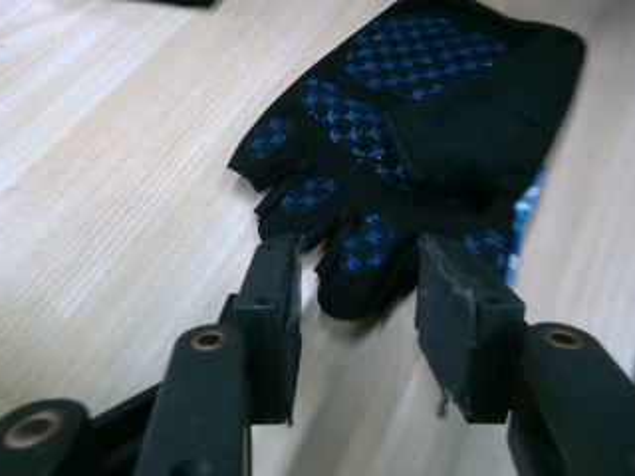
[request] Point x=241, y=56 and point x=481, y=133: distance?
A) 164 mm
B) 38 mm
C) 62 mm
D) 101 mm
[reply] D) 101 mm
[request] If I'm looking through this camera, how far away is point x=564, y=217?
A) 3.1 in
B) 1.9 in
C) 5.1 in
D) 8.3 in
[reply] C) 5.1 in
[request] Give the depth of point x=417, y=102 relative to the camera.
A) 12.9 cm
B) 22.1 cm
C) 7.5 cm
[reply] A) 12.9 cm
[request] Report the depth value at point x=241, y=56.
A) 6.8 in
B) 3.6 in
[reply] A) 6.8 in
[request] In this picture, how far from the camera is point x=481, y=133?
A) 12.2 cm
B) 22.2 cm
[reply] A) 12.2 cm
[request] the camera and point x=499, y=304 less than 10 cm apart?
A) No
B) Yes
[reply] B) Yes
